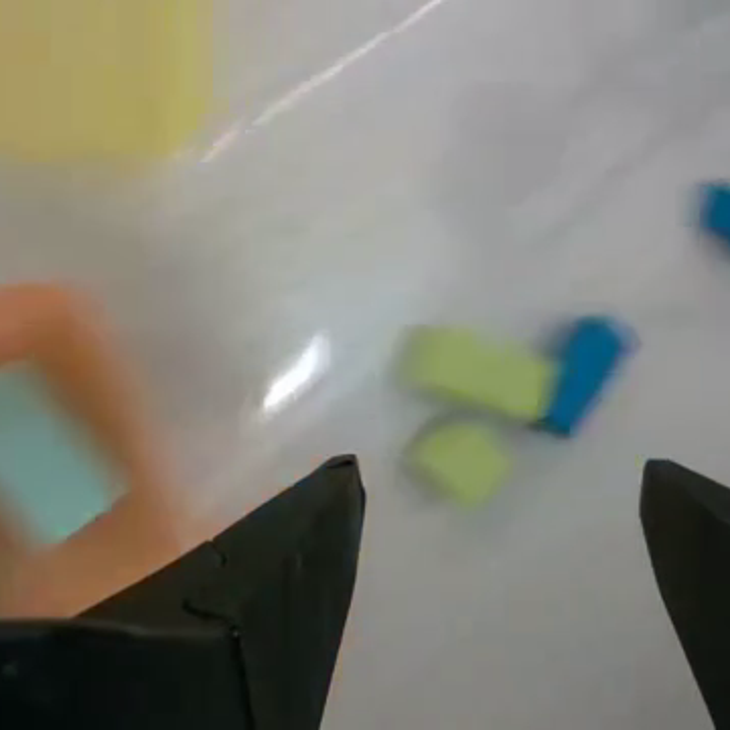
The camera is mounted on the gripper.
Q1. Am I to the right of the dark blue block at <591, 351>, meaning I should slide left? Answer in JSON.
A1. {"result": false}

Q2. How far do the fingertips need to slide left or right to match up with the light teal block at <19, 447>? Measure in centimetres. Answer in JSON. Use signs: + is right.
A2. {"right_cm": -15.5}

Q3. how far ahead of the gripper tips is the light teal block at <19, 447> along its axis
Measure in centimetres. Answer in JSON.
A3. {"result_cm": 10.1}

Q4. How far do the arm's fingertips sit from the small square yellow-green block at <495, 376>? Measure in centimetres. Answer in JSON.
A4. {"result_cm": 19.3}

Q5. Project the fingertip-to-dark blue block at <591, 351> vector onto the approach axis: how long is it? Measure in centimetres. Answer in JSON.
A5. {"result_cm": 21.4}

